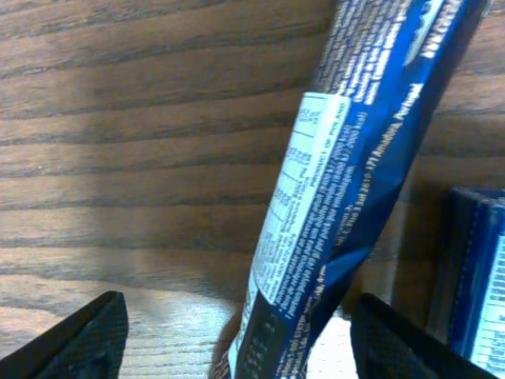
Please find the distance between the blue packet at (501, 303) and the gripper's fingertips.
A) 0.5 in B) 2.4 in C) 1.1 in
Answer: B
